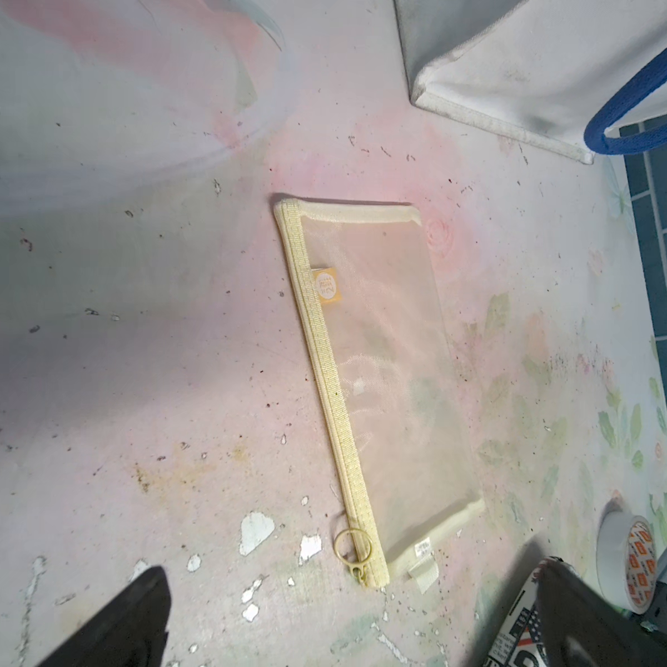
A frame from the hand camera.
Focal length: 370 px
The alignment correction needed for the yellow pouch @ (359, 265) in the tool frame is 0.4 cm to the right and 2.6 cm up.
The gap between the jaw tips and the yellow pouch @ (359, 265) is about 18.9 cm.
